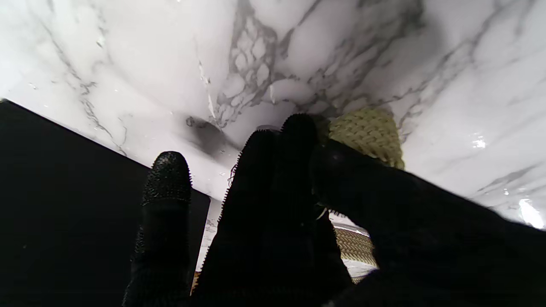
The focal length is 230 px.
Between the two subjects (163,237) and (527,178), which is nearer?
(163,237)

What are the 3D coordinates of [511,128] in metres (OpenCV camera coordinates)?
(0.127, -0.014, 0.119)

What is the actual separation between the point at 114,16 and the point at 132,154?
0.312ft

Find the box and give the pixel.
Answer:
[64,204]

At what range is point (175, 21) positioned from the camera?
0.286 ft

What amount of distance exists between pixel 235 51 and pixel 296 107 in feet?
0.130

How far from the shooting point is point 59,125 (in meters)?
0.138

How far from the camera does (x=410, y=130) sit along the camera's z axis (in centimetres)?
12.6

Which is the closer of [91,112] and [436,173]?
[91,112]

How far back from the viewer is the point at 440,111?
0.373 ft

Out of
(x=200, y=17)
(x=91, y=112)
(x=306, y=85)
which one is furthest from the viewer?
(x=91, y=112)

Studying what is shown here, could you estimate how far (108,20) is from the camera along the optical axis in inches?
3.48

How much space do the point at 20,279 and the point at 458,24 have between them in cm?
21.2

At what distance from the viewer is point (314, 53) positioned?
0.310 feet

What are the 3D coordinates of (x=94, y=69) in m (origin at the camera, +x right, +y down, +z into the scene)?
(-0.079, -0.040, 0.106)

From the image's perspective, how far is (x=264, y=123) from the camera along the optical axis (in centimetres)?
12.8

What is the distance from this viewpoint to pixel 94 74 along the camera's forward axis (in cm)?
10.9

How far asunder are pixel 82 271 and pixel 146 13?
0.435ft
